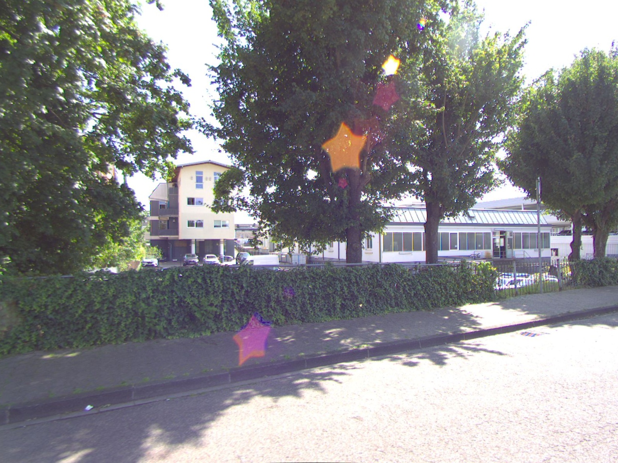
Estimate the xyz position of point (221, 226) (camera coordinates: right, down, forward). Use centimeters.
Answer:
(-1372, -72, 6039)

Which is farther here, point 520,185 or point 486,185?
point 520,185

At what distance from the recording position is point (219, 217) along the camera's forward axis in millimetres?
60339

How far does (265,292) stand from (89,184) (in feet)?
12.5

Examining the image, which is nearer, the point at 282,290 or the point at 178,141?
the point at 282,290

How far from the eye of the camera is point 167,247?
65375 millimetres

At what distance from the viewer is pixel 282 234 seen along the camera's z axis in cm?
1122

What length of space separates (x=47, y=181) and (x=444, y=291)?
8.29 meters

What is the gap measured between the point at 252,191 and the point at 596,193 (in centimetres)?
1042

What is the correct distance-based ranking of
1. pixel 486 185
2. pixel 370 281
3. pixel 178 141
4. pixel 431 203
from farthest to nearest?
pixel 486 185, pixel 431 203, pixel 178 141, pixel 370 281

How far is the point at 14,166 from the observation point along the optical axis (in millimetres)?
5529

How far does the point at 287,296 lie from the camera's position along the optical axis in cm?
702

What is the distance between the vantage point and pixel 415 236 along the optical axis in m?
41.2

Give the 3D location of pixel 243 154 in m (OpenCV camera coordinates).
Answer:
(-1.98, -2.28, 11.68)

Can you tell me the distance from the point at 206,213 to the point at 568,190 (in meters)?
53.2

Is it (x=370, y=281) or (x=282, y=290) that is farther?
(x=370, y=281)

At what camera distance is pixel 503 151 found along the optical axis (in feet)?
44.3

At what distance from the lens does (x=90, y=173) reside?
27.1 feet

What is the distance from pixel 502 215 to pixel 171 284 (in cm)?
4866

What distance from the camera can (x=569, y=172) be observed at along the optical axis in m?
12.1

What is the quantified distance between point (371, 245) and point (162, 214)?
43.0 meters

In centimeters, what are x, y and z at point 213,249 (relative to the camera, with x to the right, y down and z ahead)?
(-1704, 304, 6837)

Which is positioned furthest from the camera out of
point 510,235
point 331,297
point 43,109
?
point 510,235
